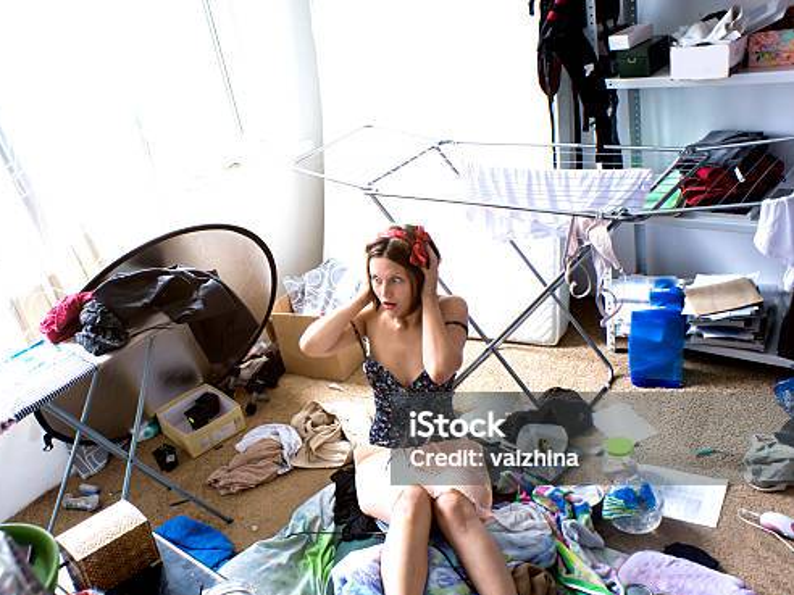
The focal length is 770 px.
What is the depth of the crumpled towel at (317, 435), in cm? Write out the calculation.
Opposite edges: (316, 401), (316, 469)
Real span ≈ 23.5 cm
Span in the image = 469 - 401 = 68 px
Distance from the camera = focal length × real span / span in the image = 770 × 23.5 / 68 = 266.1 cm
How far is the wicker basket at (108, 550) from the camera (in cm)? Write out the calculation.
Opposite edges: (68, 567), (149, 522)
Real span ≈ 14.4 cm
Span in the image = √((149 - 68)² + (567 - 522)²) = 93 px
Distance from the camera = focal length × real span / span in the image = 770 × 14.4 / 93 = 119.2 cm
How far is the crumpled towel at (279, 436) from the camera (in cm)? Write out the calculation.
Opposite edges: (240, 439), (293, 466)
Real span ≈ 21.2 cm
Span in the image = √((293 - 240)² + (466 - 439)²) = 59 px
Distance from the camera = focal length × real span / span in the image = 770 × 21.2 / 59 = 276.7 cm
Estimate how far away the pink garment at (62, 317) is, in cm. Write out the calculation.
Opposite edges: (90, 291), (51, 342)
Real span ≈ 17.5 cm
Span in the image = √((90 - 51)² + (342 - 291)²) = 64 px
Distance from the camera = focal length × real span / span in the image = 770 × 17.5 / 64 = 210.5 cm
